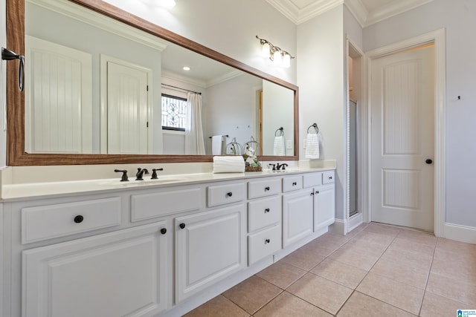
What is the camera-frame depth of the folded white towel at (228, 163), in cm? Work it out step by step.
Edge pixels: (212, 164), (245, 164)
True size across the line of sight ~ 27.6 cm
Size in pixels = 245 - 212 = 33 px
Focal length ~ 220 px
Distance from the camera = focal length * true size / size in pixels = 220 * 27.6 / 33 = 184.0 cm
